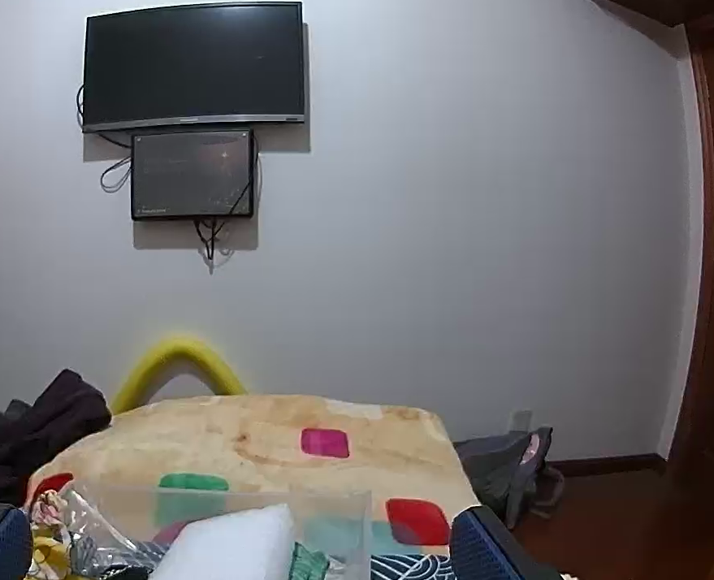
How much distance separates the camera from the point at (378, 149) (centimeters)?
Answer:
164.2
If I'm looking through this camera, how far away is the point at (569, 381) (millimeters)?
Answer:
1873
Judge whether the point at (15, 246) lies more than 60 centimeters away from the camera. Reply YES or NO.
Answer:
YES.
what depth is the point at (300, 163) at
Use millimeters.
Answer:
1607
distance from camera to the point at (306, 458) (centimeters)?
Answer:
79.7
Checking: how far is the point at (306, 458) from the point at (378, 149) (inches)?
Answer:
44.8
